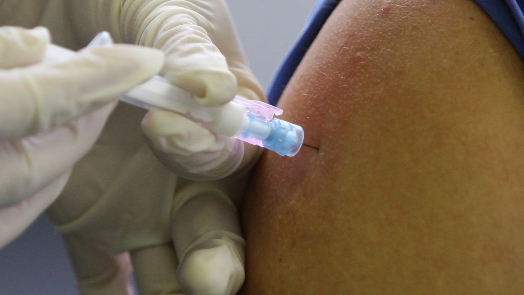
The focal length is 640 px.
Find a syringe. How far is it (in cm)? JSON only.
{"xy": [211, 118], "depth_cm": 20.5}
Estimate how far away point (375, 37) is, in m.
0.225
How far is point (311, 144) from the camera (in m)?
0.225
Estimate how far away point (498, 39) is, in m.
0.214
